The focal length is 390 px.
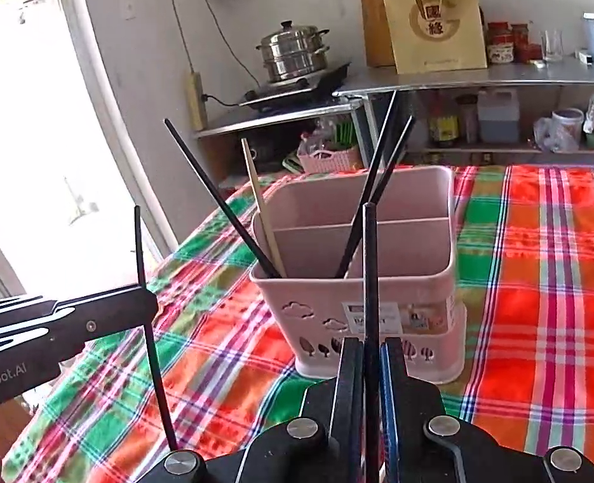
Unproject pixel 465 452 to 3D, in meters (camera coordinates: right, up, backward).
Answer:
(0.031, -0.041, -0.062)

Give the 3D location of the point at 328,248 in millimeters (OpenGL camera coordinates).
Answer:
(24, -6, -298)

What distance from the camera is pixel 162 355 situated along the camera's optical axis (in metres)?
0.411

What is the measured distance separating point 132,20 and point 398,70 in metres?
1.010

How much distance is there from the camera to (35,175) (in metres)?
3.043

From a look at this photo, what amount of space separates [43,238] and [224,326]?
12.100 feet

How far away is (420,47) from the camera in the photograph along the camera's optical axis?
3.746 feet

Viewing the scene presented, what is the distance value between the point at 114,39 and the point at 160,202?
0.658 m

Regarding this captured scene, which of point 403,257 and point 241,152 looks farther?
point 241,152

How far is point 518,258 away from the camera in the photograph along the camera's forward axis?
1.183ft

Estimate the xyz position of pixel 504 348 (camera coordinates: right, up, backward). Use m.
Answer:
(0.167, -0.089, -0.280)

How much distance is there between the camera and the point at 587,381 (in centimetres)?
22.0

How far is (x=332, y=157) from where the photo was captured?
131.8cm

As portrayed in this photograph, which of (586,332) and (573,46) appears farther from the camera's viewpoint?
(573,46)

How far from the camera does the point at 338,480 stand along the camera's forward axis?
6.5 centimetres

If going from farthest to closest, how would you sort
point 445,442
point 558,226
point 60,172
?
1. point 60,172
2. point 558,226
3. point 445,442

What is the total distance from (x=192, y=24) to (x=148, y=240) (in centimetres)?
91.5

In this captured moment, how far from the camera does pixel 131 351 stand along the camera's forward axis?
437mm

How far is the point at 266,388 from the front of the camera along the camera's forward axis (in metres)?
0.330

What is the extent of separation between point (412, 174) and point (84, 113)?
1.416 metres

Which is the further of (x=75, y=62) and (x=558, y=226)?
(x=75, y=62)

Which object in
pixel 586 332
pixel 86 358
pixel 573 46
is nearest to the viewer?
pixel 586 332

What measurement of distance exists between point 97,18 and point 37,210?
2.755 m
